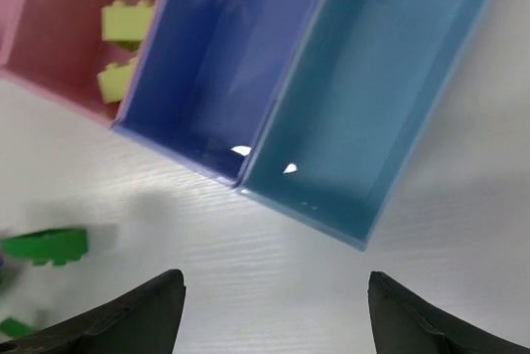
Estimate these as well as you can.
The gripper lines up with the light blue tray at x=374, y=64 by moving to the right.
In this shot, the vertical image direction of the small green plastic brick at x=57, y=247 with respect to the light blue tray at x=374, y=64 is down.
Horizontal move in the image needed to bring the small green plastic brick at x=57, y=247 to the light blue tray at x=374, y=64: right.
